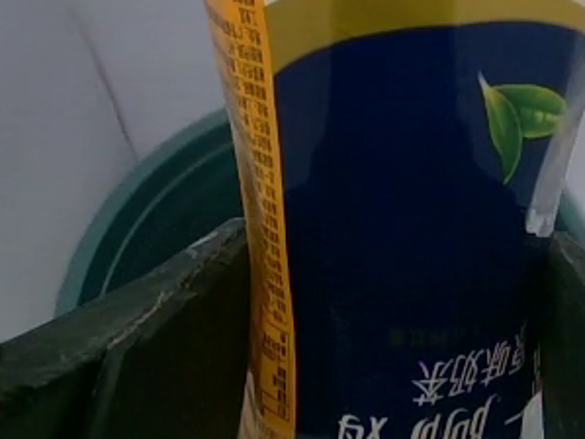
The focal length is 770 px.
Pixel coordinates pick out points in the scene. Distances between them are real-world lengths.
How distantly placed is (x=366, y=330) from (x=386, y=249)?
0.53 inches

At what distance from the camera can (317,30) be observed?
9.0 cm

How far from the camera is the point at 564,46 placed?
94 millimetres

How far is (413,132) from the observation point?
0.094 m

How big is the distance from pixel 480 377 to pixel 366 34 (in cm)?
5.7

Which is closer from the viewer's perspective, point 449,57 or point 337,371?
point 449,57

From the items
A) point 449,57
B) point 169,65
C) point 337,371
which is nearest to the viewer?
point 449,57

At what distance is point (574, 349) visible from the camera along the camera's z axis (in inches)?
4.02

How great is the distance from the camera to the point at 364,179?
9.8 cm

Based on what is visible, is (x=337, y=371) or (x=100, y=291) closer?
(x=337, y=371)

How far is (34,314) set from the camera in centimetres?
55.2

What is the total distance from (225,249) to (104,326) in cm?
3.6

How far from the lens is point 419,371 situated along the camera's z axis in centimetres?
11.3

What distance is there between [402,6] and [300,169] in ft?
0.084

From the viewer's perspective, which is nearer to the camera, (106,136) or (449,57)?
(449,57)

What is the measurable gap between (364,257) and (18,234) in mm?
447

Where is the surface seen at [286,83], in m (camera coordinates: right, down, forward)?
(-0.001, -0.017, 0.095)

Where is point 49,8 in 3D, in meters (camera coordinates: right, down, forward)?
(-0.144, -0.128, 0.485)

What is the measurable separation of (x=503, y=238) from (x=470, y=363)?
21 mm

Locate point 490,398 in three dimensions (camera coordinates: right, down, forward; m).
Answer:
(0.031, 0.028, 0.120)

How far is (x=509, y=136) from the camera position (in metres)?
0.097

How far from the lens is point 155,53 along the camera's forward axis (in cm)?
52.0

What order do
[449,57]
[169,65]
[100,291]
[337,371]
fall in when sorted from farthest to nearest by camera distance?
[169,65], [100,291], [337,371], [449,57]
